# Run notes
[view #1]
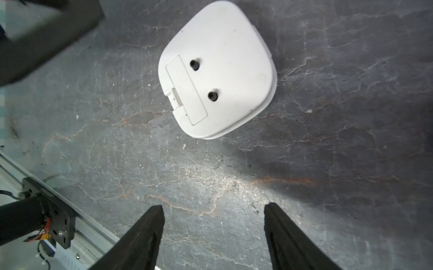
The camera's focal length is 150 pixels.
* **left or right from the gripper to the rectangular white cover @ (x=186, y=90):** left
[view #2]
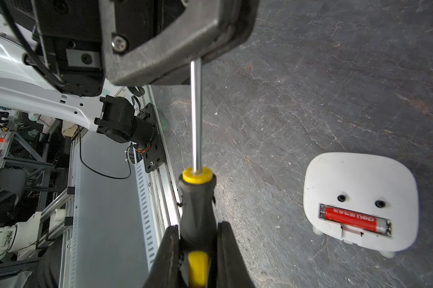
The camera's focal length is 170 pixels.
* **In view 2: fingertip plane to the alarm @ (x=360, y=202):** 0.08 metres
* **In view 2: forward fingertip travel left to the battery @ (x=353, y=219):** 0.07 metres
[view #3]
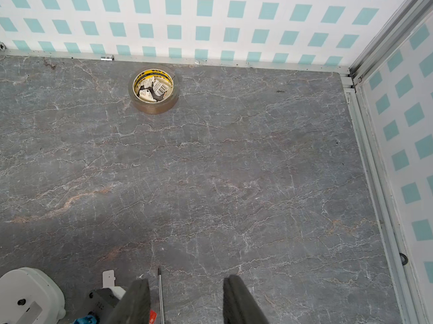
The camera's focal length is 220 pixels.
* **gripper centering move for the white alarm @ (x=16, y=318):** left 0.22 metres and down 0.20 metres
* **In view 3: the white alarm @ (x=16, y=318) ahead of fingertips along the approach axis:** 0.11 metres
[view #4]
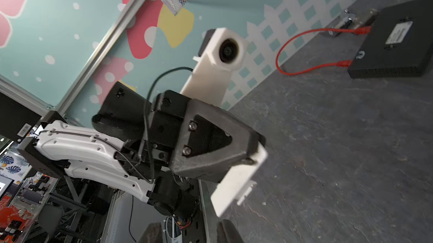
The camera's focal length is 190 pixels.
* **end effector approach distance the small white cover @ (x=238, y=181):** 0.04 metres
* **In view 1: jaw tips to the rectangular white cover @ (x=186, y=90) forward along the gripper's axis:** 0.07 metres
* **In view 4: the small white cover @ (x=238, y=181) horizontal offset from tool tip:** right 0.03 metres
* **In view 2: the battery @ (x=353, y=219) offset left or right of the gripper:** right 0.17 metres
